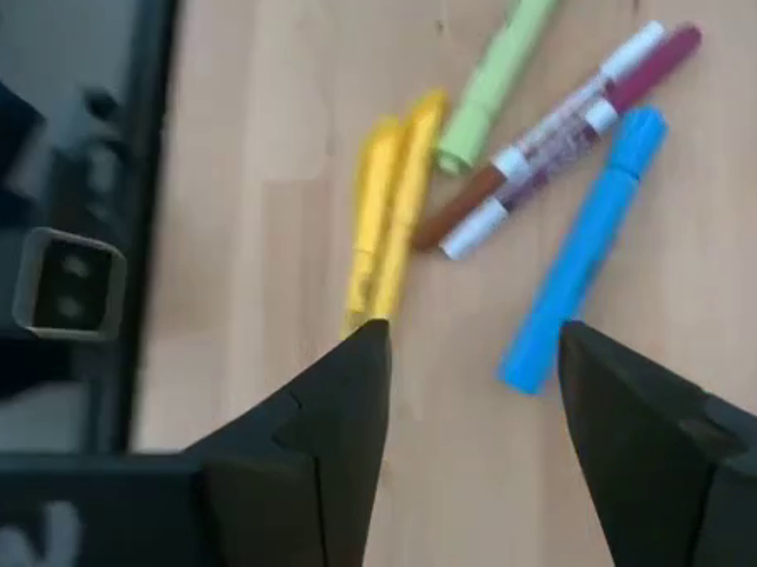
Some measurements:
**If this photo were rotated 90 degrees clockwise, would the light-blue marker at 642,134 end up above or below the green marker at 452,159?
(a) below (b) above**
a

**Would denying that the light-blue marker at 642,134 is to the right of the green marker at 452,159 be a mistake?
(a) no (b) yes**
b

